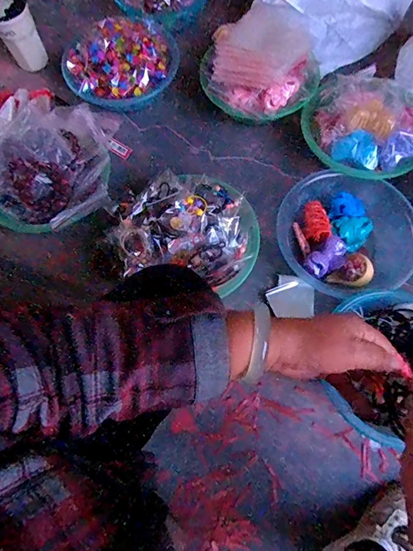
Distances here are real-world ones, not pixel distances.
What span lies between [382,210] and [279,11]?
1.612ft

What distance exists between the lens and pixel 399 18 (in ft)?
2.662

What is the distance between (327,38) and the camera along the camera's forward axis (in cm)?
82.0

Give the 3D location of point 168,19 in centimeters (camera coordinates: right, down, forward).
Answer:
(-8.1, -54.6, 74.6)

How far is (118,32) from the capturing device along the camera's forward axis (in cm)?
72.7

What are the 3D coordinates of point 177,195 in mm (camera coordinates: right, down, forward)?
(-48, -135, 595)

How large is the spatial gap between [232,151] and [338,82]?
25.6 centimetres

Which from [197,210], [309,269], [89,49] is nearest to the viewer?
[197,210]

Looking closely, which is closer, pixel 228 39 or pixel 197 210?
pixel 197 210

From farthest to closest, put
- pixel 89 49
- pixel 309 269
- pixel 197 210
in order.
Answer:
1. pixel 89 49
2. pixel 309 269
3. pixel 197 210

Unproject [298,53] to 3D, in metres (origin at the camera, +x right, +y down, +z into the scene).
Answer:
(0.184, -0.442, 0.699)

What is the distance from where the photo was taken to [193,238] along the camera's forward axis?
1.859ft

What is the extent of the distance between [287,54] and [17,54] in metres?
0.613

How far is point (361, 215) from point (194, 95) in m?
0.419

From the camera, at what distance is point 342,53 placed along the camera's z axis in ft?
2.620

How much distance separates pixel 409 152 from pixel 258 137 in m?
0.279

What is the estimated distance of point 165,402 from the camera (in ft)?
1.046

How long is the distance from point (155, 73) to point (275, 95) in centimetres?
25.6

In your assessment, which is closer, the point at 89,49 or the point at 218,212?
the point at 218,212

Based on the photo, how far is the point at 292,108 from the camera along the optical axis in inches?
27.57

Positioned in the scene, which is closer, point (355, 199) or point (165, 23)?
point (355, 199)

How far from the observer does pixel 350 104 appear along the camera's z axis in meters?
0.671

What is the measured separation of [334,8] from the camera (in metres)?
0.781
